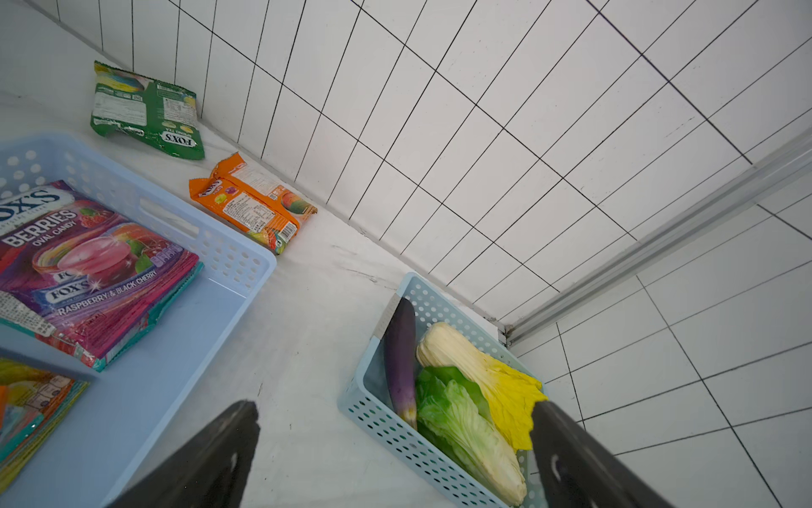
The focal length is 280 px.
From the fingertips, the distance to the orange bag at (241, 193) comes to 45 cm.
